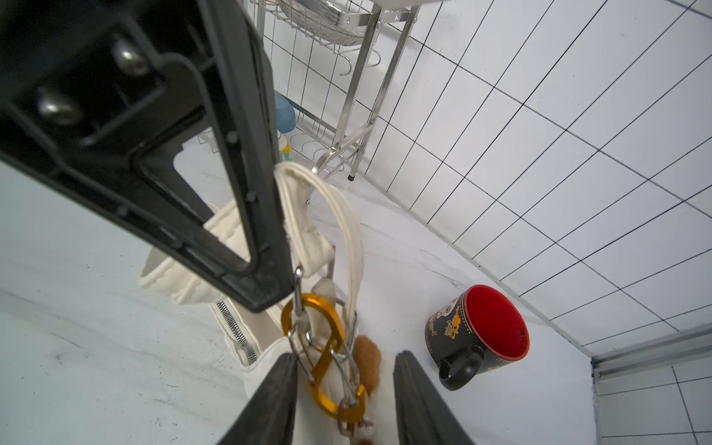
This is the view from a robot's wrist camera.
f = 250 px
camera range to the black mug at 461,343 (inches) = 14
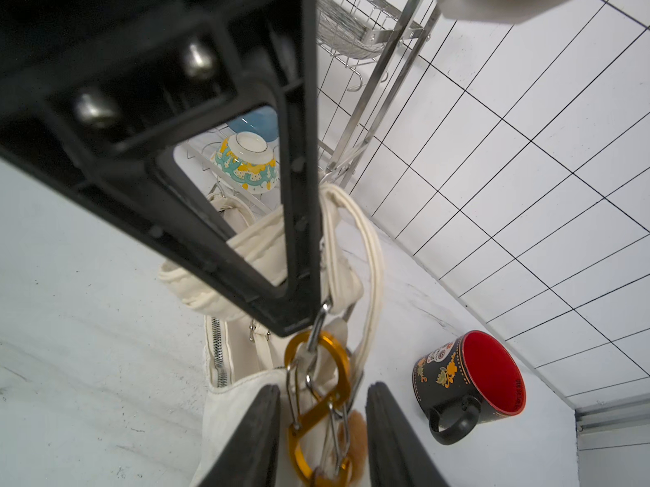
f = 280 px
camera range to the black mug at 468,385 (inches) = 14
